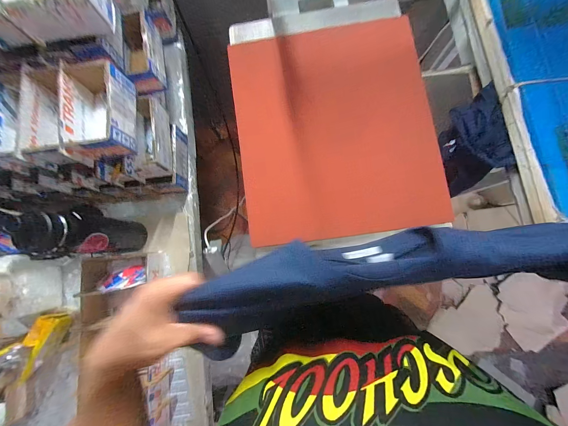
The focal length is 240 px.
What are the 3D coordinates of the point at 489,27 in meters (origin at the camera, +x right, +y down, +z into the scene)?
(0.422, -0.381, 0.498)

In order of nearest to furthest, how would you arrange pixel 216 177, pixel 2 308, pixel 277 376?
pixel 277 376 → pixel 2 308 → pixel 216 177

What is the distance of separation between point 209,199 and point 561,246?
1455 mm

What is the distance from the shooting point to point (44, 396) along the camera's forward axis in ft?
1.96

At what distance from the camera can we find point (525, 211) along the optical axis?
483mm

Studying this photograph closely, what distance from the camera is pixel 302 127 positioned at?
0.51 meters

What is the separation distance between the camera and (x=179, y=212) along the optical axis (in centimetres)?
63.5

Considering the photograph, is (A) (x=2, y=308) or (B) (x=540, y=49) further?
(A) (x=2, y=308)

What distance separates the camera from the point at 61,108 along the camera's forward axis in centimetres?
43.1

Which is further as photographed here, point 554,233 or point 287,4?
point 287,4

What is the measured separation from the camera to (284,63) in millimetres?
534

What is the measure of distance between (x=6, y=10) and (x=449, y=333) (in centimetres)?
186.4

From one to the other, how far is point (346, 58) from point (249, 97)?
0.743ft

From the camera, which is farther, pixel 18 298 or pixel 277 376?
pixel 18 298

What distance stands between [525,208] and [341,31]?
1.734ft

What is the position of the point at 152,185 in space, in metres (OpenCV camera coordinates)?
(-0.331, -0.069, 0.608)

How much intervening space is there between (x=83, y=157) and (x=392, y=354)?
60.3cm

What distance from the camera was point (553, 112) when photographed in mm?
437

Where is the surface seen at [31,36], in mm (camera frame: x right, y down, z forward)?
(-435, -304, 418)

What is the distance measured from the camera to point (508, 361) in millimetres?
1267

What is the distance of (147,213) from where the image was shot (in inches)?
25.55

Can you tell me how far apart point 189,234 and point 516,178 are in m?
0.74

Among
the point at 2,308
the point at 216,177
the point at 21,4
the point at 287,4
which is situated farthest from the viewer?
the point at 216,177
